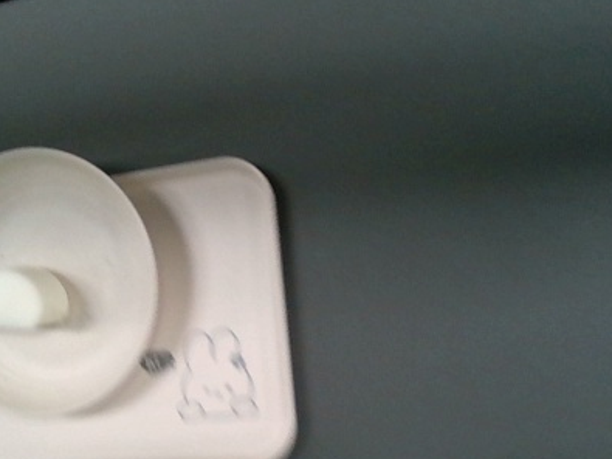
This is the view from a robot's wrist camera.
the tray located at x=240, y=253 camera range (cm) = 43.7
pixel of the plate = x=107, y=242
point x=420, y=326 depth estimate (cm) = 41.0
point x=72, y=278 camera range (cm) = 45.9
